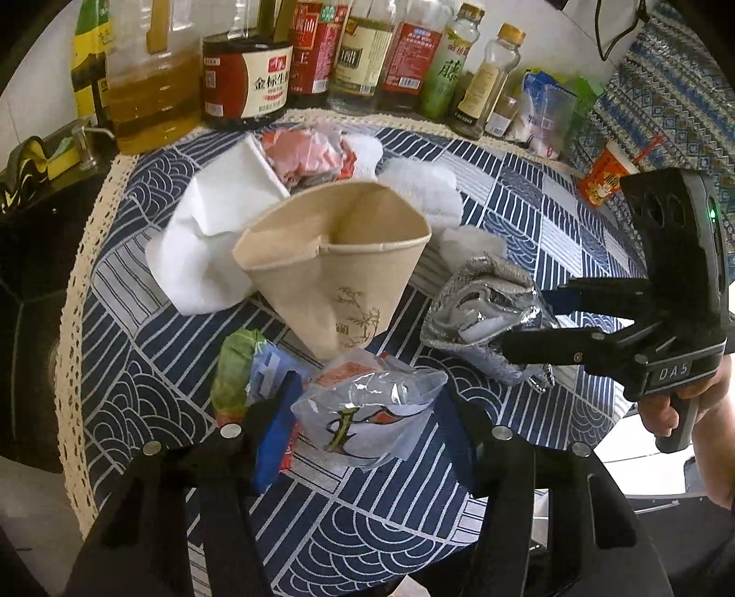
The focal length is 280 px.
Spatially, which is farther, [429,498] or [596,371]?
[429,498]

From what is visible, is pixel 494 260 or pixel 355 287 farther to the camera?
pixel 494 260

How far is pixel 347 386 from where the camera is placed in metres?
0.084

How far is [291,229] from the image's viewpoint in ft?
0.406

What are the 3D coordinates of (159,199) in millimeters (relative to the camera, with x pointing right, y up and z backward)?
(-179, 92, -181)

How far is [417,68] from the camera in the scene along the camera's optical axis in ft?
0.909

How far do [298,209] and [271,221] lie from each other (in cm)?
1.3

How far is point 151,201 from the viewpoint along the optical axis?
178 millimetres

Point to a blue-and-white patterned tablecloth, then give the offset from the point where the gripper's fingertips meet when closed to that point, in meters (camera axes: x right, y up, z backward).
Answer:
[138,349], offset (-0.142, 0.008, -0.001)

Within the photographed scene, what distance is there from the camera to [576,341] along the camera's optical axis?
108 millimetres

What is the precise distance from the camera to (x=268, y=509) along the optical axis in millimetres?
115

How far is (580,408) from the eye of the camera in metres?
0.190

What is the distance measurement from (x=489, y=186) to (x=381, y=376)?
0.998ft

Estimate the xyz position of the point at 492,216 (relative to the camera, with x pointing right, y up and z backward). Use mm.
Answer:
(131, 96, -270)

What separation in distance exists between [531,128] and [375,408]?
0.548 m

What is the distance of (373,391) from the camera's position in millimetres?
84

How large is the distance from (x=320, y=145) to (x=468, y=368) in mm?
162

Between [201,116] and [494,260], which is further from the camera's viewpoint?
[201,116]
